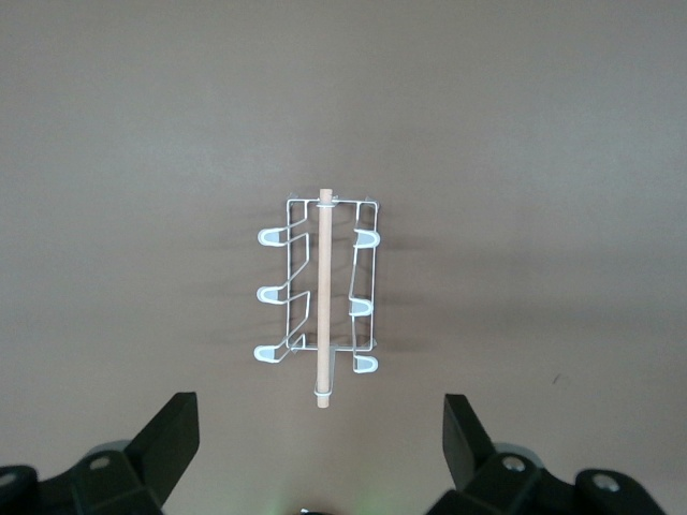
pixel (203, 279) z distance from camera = 64.0cm
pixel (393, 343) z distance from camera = 65.1cm
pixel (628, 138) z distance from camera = 59.9cm
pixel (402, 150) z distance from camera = 60.6cm
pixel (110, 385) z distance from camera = 66.9cm
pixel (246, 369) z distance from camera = 66.2cm
